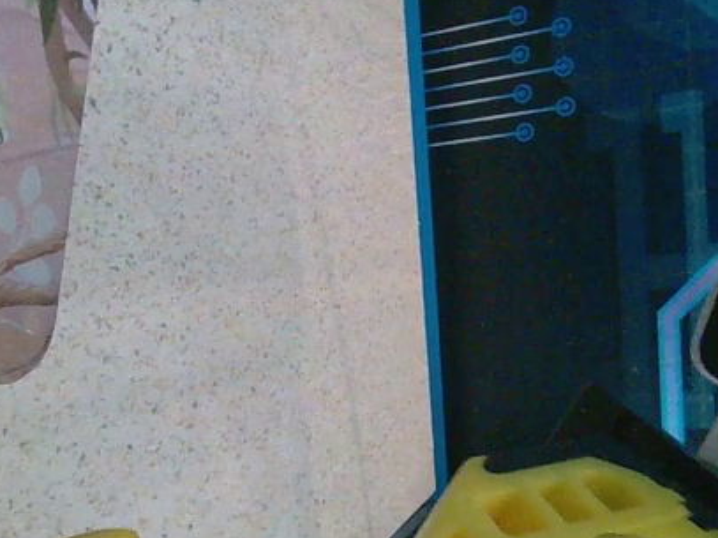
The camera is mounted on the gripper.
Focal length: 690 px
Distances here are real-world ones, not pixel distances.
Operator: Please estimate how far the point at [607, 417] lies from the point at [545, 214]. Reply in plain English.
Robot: Somewhere around 20.3in.
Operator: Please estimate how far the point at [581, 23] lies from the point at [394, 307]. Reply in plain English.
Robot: Somewhere around 12.6in.
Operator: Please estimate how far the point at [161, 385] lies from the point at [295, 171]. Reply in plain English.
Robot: Somewhere around 7.1in.
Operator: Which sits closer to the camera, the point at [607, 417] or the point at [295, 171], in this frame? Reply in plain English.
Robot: the point at [607, 417]
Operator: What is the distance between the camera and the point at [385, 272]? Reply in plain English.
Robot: 22.2in.
